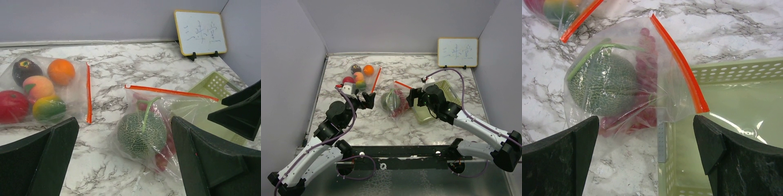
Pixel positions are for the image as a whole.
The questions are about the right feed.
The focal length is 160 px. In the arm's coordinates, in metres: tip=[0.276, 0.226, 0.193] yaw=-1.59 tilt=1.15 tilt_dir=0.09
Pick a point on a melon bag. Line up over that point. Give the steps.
Melon bag: at (624, 77)
Going straight down, the gripper lands at: (662, 126)
Offset right in the image: about -0.044 m
Offset up in the image: about 0.064 m
Image right, in the arm's axes = (cos(yaw), sin(yaw)) = (cos(-1.59), sin(-1.59)) = (-0.019, -1.000)
Image up, in the arm's axes = (-sin(yaw), cos(yaw)) = (1.000, -0.019)
Move = offset right * image right + offset up * image up = -0.044 * (-0.019, -1.000) + 0.064 * (1.000, -0.019) = (0.065, 0.043) m
Goal = tip + move = (0.276, 0.226) + (0.065, 0.043) = (0.341, 0.269) m
Length of the move = sqrt(0.065^2 + 0.043^2) = 0.078 m
Lined up already (within 0.02 m)? 0.078 >= 0.02, so no
